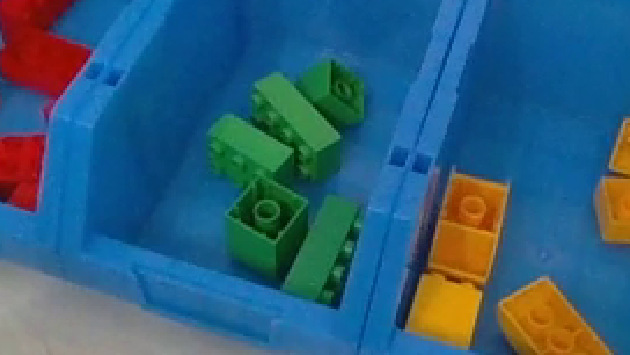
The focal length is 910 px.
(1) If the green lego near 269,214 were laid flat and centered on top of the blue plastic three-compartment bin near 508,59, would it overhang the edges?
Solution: No
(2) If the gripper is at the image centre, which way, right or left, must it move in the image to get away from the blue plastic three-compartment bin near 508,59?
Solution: Left
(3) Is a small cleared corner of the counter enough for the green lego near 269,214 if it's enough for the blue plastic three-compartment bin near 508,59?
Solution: Yes
